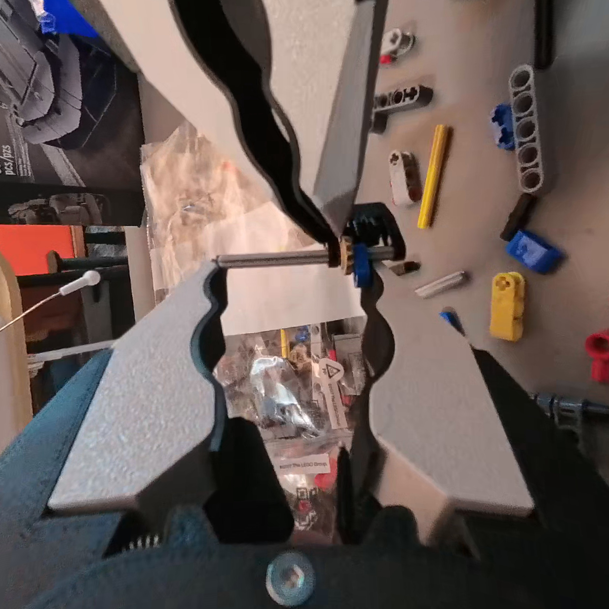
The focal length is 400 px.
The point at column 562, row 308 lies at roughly 13 cm from the camera.
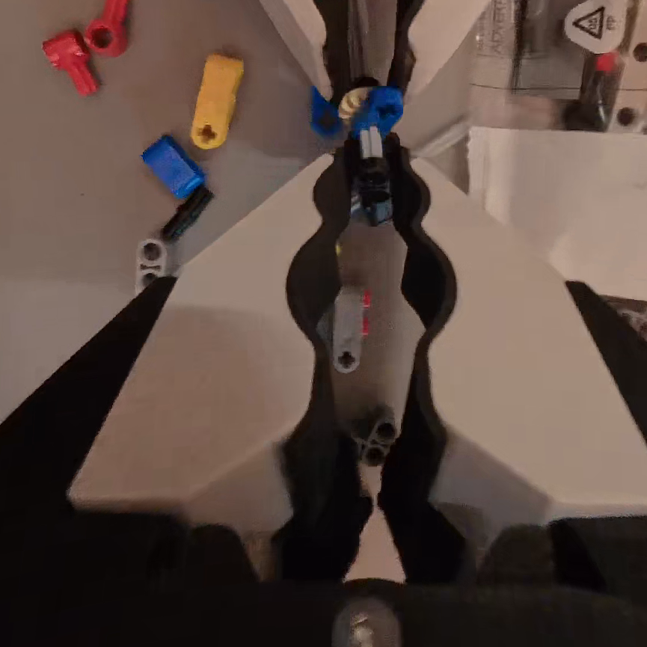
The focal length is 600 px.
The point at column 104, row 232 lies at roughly 16 cm from the camera.
